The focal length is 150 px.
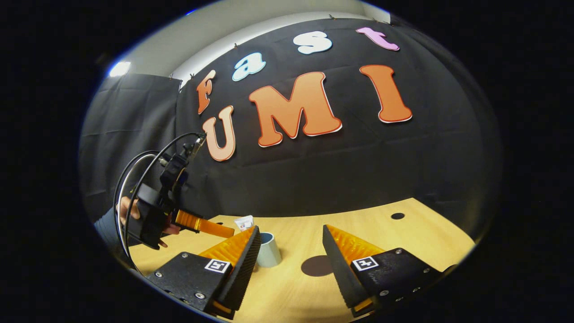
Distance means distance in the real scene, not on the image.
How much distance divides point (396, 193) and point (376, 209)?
112 mm

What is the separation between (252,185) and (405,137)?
72.0 cm

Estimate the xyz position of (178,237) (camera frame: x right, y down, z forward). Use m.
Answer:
(-0.546, 0.404, 0.466)

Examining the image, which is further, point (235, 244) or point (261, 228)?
point (261, 228)

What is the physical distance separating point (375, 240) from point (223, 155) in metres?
0.801

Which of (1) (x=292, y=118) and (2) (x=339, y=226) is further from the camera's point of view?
(1) (x=292, y=118)

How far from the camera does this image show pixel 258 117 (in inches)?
24.31

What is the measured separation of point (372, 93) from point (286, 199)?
0.626 metres

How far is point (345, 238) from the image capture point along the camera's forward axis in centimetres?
10.4

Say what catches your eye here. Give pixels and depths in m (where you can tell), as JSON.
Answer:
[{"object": "cup", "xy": [268, 249], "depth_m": 0.262}, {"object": "cable", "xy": [145, 172]}, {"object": "coaster", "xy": [316, 265], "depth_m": 0.259}]

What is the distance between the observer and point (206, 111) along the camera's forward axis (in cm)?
77.5

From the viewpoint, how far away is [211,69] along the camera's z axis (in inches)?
29.24

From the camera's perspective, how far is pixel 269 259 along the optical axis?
26.4 cm

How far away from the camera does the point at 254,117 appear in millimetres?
630

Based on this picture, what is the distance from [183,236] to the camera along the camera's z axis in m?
0.470

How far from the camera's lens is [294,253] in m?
0.332

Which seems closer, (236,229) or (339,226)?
(339,226)

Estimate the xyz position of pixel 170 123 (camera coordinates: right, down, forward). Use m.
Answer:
(-1.105, -0.449, 0.948)
